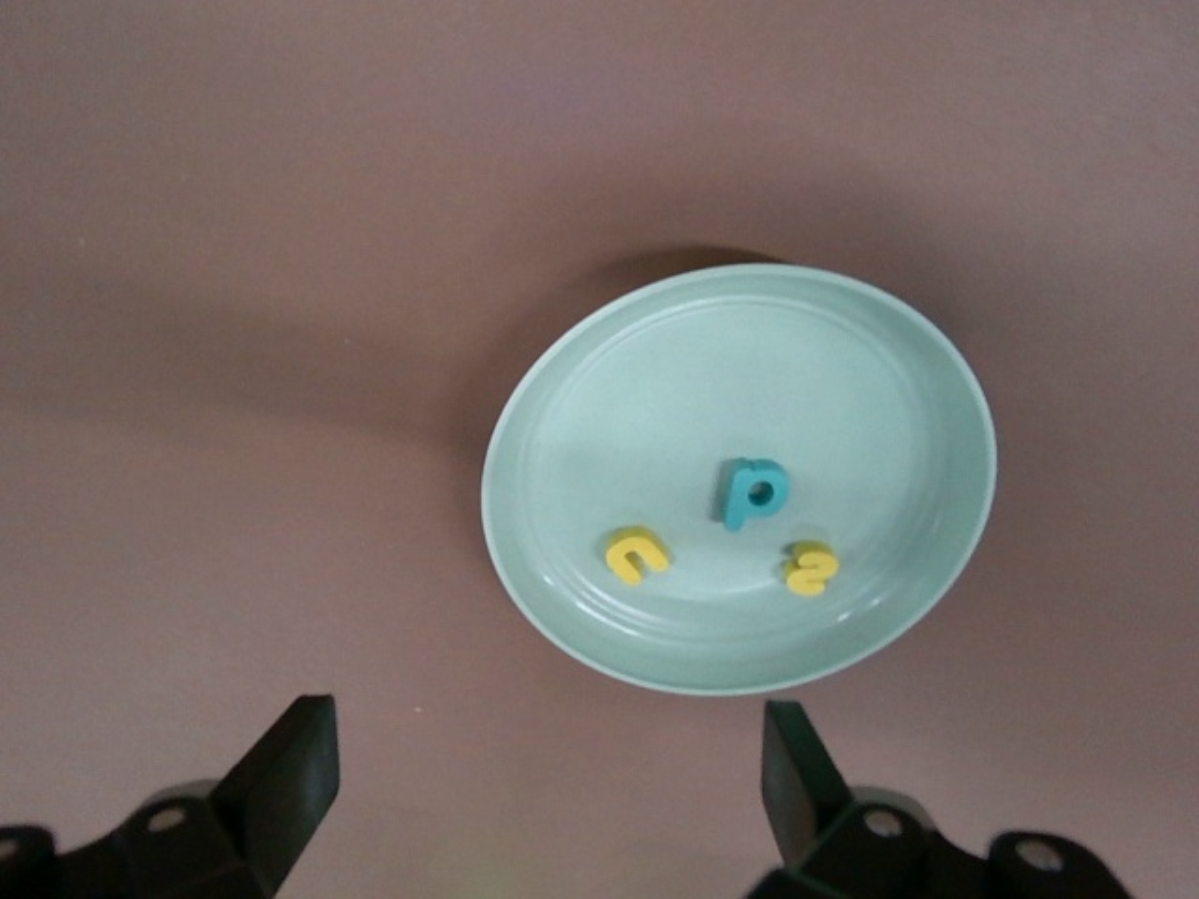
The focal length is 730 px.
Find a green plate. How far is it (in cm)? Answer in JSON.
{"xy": [806, 369], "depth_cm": 27.5}
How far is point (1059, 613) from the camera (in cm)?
34.2
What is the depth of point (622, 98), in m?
0.24
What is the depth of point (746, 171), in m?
0.25
